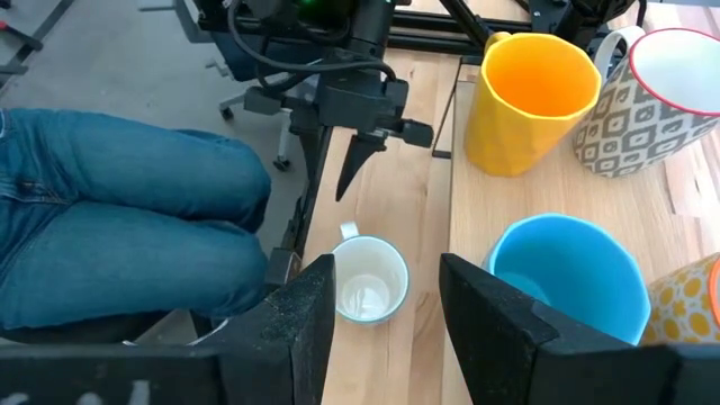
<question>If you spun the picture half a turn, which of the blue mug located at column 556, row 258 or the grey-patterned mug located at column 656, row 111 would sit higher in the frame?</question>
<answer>the blue mug</answer>
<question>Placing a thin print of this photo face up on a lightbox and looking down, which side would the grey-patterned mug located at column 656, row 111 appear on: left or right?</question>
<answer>right</answer>
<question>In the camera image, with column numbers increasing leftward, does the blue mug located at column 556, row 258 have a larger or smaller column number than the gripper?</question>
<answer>smaller</answer>
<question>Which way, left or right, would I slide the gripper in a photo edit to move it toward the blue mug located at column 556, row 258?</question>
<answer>right</answer>
